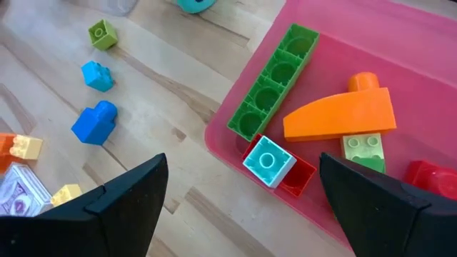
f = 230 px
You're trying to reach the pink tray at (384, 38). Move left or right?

right

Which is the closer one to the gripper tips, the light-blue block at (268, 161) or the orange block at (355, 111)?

the light-blue block

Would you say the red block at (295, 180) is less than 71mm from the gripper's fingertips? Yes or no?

no

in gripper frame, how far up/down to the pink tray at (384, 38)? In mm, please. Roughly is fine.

up by 58mm

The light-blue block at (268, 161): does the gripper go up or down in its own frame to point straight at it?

down

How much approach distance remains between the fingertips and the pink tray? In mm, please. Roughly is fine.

165mm

